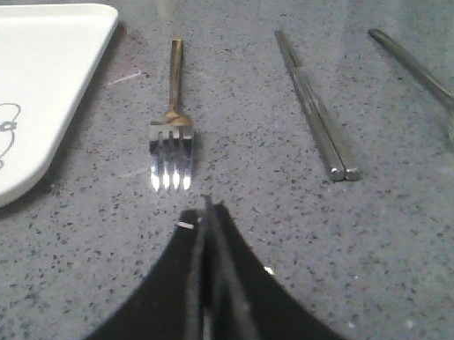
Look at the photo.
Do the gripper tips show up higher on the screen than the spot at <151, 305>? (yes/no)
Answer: Yes.
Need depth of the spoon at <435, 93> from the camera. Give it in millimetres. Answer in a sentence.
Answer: The spoon at <435, 93> has a depth from the camera of 274 mm.
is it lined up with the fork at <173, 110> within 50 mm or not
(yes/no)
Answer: Yes
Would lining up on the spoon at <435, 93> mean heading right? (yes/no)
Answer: Yes
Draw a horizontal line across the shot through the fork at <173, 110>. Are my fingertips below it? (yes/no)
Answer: Yes.
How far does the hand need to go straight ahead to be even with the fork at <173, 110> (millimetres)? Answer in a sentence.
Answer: The remaining forward travel before the fingers are even with the fork at <173, 110> is 152 mm.
